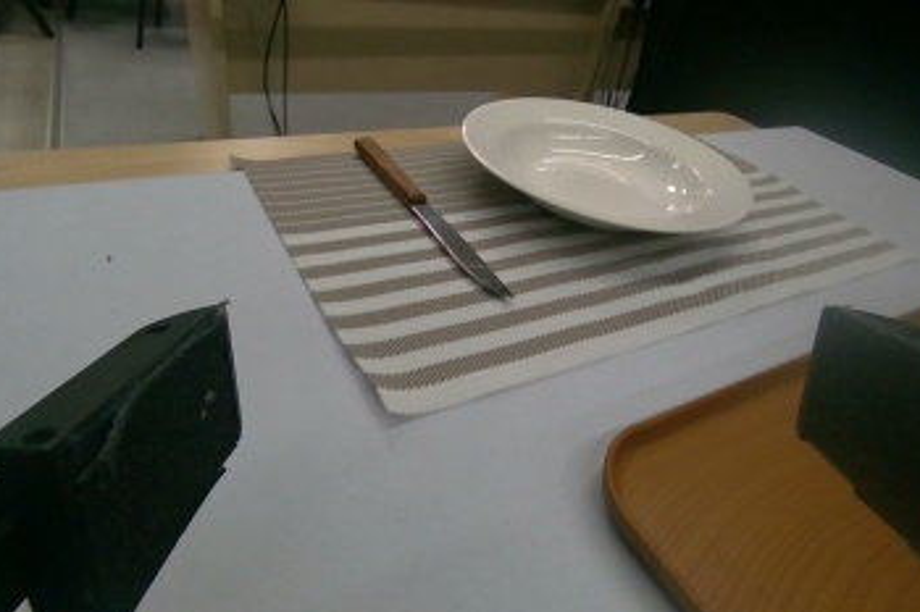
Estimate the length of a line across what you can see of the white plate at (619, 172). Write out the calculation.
Actual size ~ 20.4 cm
Opposite edges: (466, 121), (746, 214)
Size in pixels = sqrt((746 - 466)**2 + (214 - 121)**2) = 295 px
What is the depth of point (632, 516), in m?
0.202
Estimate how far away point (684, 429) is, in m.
0.249
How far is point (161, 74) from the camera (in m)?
2.363
